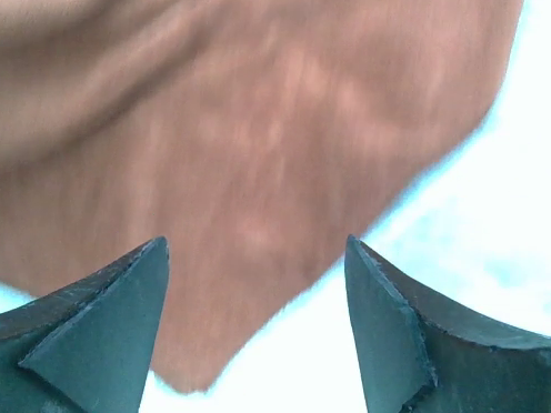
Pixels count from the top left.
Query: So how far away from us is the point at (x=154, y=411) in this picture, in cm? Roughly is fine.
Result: 27 cm, roughly.
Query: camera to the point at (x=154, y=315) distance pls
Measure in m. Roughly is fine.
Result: That's 0.13 m.
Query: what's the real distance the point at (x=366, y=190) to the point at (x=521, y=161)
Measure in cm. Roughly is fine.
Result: About 8 cm, straight-line.
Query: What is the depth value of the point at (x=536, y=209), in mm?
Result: Depth: 226 mm.
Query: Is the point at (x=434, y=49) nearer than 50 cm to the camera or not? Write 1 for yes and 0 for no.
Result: 1
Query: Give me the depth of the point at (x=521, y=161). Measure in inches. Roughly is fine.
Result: About 9 in from the camera.
